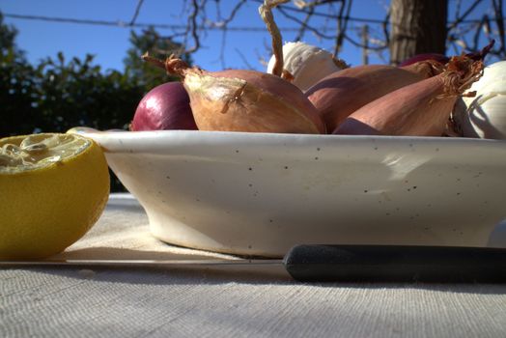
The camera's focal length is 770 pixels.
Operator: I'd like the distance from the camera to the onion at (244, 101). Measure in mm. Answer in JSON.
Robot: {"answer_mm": 351}
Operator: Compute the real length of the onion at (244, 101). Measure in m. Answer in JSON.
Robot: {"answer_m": 0.088}
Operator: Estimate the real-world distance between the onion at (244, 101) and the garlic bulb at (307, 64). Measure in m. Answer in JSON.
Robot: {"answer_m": 0.130}
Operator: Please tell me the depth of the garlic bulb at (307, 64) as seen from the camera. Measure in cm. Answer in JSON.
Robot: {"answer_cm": 47.1}
